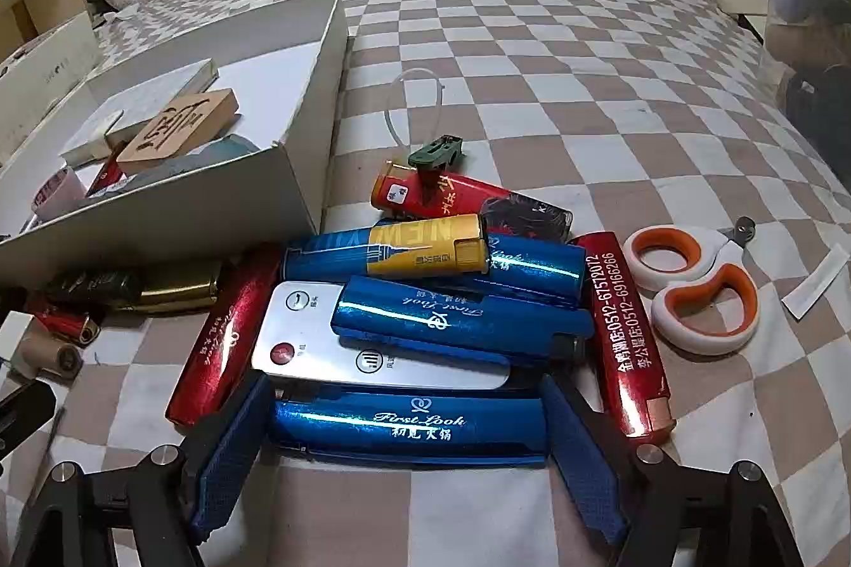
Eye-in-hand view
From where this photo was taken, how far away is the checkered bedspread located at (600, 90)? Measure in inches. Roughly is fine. 9
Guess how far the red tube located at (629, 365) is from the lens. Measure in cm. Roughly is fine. 10
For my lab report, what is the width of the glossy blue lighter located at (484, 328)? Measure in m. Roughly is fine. 0.02
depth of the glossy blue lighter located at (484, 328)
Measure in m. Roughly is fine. 0.11
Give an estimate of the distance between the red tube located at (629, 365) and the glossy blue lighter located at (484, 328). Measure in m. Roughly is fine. 0.05
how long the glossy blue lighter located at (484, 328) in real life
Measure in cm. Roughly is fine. 7
